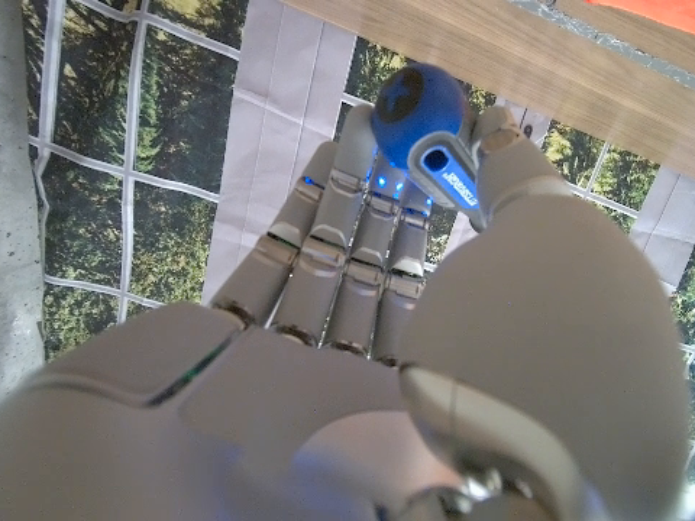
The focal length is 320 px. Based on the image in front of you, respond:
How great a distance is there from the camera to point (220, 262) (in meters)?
0.589

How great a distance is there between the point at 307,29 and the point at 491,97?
0.294 meters

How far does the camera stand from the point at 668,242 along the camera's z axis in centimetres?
54.2

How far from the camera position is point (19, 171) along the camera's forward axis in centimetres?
57.2

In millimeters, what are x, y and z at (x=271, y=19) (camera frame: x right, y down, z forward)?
(-103, -317, 489)

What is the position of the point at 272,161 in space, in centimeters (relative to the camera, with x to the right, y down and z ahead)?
(-11.3, -14.6, 54.2)

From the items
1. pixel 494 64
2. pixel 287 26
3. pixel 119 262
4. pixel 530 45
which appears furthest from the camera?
pixel 119 262

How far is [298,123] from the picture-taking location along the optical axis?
525mm

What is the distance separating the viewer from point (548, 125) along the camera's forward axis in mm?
499

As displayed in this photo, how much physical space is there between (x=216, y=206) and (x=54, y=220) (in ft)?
0.797

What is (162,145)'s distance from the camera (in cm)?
53.8

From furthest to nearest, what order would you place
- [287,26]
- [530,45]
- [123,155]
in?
[123,155]
[287,26]
[530,45]

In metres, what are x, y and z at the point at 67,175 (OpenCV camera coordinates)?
(-0.410, -0.115, 0.551)

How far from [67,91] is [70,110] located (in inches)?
0.92

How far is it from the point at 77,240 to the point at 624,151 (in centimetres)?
92.4

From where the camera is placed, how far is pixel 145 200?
564 millimetres

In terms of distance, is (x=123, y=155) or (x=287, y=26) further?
(x=123, y=155)

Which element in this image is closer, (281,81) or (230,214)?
(281,81)

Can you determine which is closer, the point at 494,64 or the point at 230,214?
the point at 494,64

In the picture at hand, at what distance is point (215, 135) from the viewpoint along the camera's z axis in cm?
53.3

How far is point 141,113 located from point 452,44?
448 millimetres

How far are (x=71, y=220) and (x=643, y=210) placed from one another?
97.2 centimetres

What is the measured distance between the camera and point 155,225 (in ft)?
1.897
